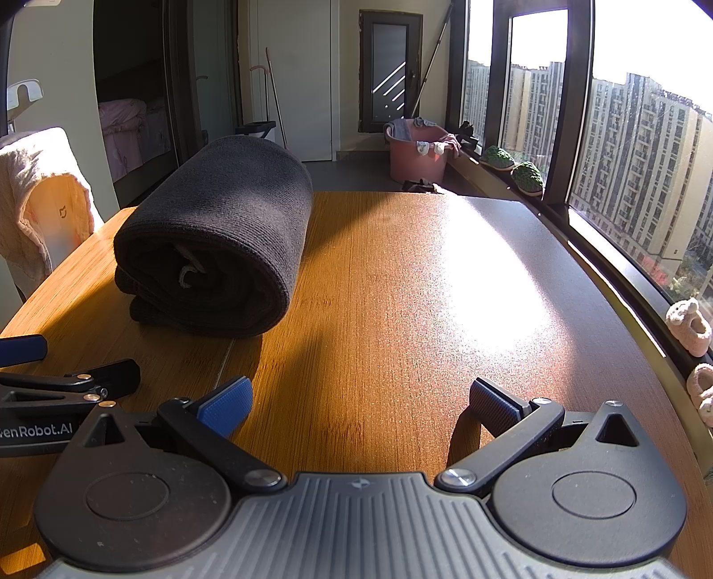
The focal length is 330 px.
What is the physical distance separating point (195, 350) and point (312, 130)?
2389 mm

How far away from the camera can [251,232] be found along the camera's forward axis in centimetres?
14.3

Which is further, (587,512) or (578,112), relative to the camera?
(578,112)

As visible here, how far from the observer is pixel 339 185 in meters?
1.897

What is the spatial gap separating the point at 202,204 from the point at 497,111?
1.904 meters

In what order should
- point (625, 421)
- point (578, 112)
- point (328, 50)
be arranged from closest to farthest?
1. point (625, 421)
2. point (578, 112)
3. point (328, 50)

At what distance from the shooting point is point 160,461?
2.15 inches

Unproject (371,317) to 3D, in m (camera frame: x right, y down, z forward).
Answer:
(0.005, 0.009, 0.190)

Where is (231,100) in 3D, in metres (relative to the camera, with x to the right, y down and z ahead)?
(-0.938, -1.439, 1.936)

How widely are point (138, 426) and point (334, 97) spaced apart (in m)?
2.482

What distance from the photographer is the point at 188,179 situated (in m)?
0.159

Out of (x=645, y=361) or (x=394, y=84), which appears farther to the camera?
(x=394, y=84)

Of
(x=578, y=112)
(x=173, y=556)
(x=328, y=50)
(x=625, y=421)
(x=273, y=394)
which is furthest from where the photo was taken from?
(x=328, y=50)

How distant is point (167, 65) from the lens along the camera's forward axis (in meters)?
1.020

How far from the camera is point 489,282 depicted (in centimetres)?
22.0

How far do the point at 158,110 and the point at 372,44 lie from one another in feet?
5.068

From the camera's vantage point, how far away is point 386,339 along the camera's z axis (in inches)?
6.92

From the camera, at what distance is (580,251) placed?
93.9 centimetres

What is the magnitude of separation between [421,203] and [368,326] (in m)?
0.195

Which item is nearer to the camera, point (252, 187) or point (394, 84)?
point (252, 187)

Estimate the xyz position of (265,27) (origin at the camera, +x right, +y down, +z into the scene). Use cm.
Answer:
(-66.7, -188.7, 163.9)

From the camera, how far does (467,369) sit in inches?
6.26

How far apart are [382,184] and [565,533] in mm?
1998
